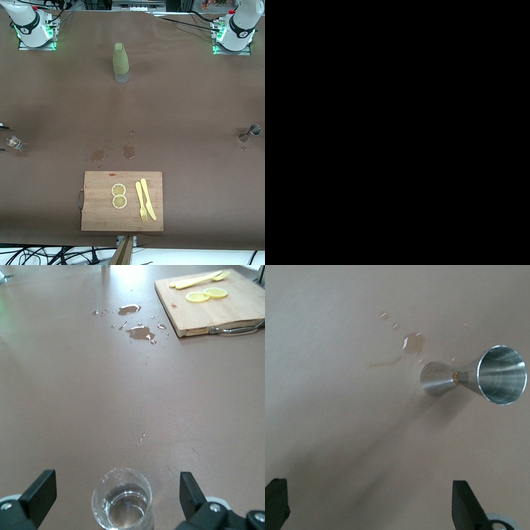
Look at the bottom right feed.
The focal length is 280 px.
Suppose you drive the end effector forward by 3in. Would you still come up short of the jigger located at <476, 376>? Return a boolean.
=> false
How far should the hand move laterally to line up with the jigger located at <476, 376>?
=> Best guess: 0.079m to the right.
